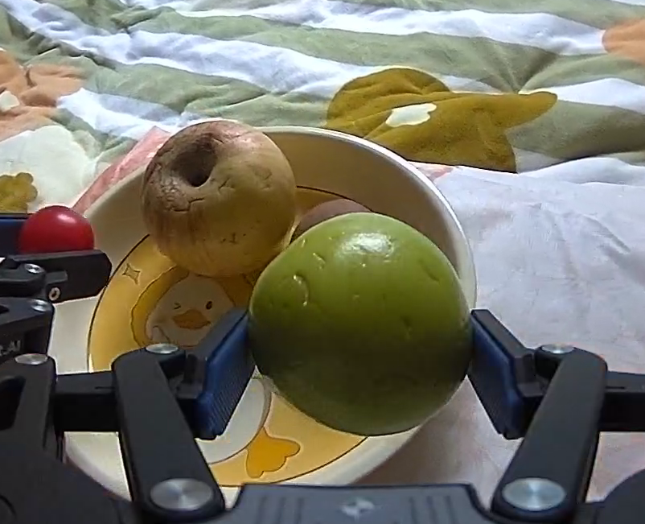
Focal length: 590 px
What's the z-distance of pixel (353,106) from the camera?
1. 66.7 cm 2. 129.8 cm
1
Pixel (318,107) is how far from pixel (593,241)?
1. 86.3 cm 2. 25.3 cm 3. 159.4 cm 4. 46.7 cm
4
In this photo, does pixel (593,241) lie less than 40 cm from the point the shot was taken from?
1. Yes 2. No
1
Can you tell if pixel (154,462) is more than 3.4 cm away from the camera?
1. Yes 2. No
1
